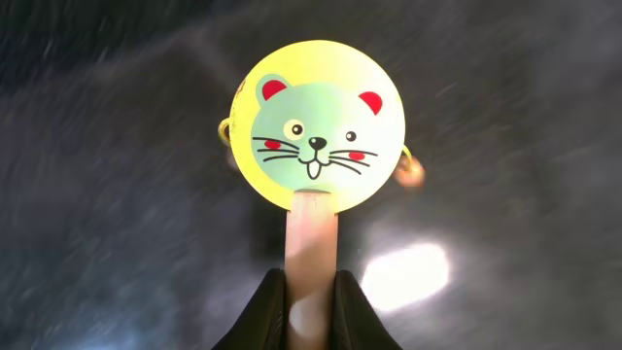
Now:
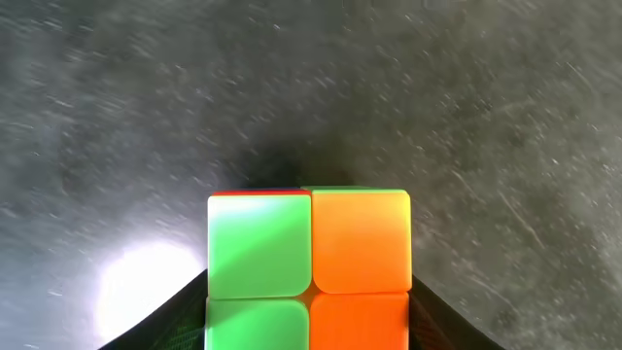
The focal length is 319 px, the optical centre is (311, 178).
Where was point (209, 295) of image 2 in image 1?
on the gripper
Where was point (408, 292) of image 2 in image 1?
on the gripper
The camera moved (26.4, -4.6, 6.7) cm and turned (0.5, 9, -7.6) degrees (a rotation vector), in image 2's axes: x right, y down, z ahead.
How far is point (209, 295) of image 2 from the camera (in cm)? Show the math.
In image 1: it moves with the camera, so can't triangulate
Depth ≈ 7.7 cm
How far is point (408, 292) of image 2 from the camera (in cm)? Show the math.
In image 1: it moves with the camera, so can't triangulate
Depth ≈ 8.1 cm
